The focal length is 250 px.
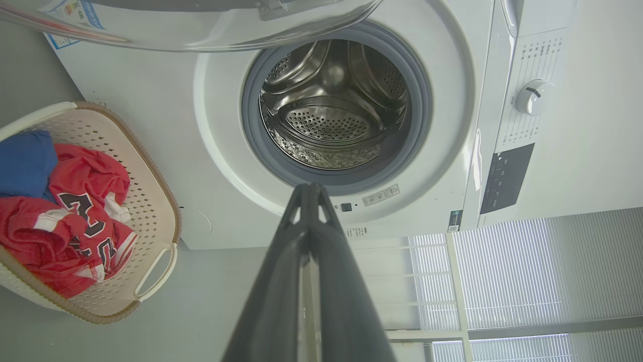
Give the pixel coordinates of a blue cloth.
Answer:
[25, 160]

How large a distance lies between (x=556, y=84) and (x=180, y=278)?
3.107ft

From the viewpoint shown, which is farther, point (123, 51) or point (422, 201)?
point (422, 201)

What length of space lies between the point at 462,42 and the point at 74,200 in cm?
64.8

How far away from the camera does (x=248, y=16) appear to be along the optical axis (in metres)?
0.373

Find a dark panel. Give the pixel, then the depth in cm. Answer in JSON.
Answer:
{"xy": [505, 178], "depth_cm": 49.5}

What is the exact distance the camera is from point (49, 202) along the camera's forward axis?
1.081 feet

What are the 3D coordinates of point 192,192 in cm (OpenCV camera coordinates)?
(-29.0, 4.2, 56.4)

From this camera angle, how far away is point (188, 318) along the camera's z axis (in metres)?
0.691

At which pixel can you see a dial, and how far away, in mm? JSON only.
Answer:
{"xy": [532, 97], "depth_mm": 382}

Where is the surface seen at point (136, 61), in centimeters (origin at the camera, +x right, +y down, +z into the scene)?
(-30.9, -19.1, 40.7)

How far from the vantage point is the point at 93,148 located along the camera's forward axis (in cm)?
42.6

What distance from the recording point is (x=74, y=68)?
42.3cm

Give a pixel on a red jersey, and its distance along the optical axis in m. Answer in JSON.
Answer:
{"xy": [75, 201], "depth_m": 0.379}

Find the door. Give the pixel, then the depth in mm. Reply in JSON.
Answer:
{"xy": [201, 27], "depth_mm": 373}

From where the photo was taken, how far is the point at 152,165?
1.501ft

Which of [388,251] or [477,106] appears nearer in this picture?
[477,106]

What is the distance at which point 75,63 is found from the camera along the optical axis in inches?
16.44

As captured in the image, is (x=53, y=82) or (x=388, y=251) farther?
(x=388, y=251)

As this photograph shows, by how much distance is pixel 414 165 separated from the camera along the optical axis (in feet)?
1.622

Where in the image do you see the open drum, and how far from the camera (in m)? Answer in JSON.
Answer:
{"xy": [332, 121], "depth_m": 0.865}

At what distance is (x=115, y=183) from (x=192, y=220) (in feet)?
0.691

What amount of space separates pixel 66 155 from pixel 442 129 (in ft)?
2.122
